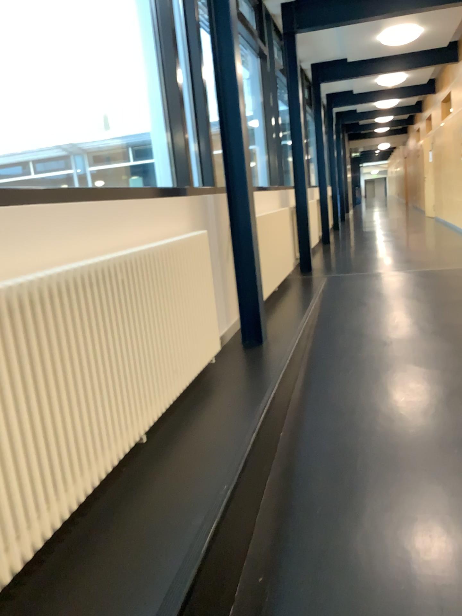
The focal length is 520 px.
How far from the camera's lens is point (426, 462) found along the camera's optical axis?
95.4 inches

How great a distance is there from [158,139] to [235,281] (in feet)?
3.50

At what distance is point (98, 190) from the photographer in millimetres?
2100

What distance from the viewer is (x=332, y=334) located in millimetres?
4141

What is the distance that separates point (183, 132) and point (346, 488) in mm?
2405

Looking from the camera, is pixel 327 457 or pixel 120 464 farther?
pixel 327 457

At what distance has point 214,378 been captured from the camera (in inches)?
119

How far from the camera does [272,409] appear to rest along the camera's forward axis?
2664mm

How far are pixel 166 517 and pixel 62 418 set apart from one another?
1.55 feet

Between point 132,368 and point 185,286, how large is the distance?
727mm

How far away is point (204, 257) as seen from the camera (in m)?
2.99

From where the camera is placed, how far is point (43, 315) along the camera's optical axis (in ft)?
5.02

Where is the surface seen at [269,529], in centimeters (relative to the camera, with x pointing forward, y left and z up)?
(213, -16, -94)

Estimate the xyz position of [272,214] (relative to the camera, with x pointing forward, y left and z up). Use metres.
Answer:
(4.97, -0.40, 0.84)

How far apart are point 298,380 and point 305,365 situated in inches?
12.4

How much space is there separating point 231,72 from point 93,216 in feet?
5.77

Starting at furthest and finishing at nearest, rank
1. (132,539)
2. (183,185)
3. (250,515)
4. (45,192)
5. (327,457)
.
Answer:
1. (183,185)
2. (327,457)
3. (250,515)
4. (45,192)
5. (132,539)

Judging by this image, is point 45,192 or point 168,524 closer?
point 168,524

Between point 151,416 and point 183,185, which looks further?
point 183,185

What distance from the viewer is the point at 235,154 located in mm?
3414

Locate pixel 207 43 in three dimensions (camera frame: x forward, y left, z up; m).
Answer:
(3.55, 0.16, 1.77)

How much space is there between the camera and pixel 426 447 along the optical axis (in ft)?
8.32

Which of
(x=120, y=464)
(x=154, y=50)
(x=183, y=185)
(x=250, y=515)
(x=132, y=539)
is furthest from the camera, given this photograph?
(x=183, y=185)
